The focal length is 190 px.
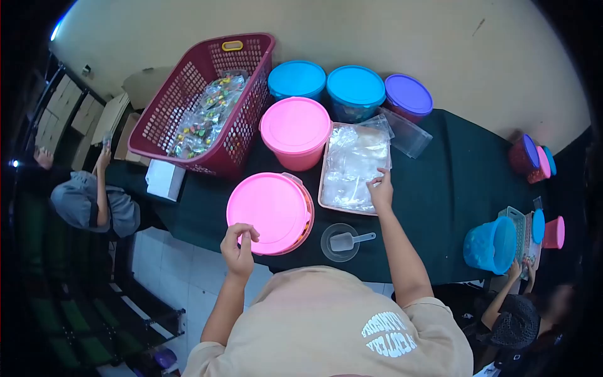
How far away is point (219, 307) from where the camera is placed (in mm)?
327

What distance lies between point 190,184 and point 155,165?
298mm

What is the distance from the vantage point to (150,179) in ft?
2.531

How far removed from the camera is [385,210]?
0.487 m

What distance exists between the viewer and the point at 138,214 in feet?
2.367

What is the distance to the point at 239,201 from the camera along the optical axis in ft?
1.563

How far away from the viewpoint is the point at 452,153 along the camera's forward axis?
0.651 m

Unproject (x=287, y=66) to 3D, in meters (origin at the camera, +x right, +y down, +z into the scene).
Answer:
(-0.066, -0.473, 0.615)

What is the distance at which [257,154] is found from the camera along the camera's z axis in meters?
0.727

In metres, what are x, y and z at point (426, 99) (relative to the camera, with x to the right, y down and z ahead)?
(0.472, -0.356, 0.571)

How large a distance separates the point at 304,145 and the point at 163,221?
2.350 ft

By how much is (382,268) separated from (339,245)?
0.525 ft

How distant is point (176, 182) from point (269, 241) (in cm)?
56.2

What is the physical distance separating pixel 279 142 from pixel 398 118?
1.476 ft

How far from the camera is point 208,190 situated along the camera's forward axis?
70.1 cm

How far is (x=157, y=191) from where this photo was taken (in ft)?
2.334

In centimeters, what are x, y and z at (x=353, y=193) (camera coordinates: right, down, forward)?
(16.4, 0.5, 63.1)
